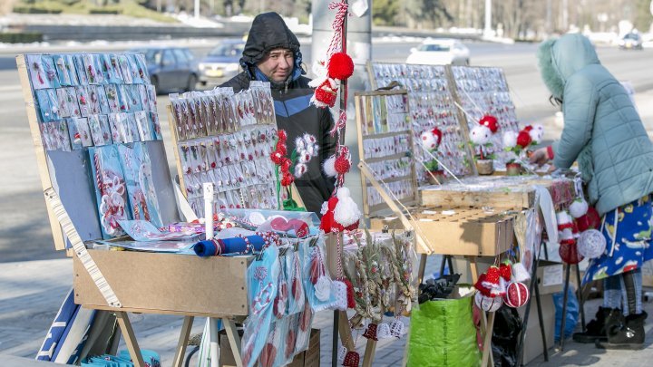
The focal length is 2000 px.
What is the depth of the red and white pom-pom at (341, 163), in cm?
850.7
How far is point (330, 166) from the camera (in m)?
9.065
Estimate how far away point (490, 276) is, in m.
10.671
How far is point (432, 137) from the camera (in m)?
12.991
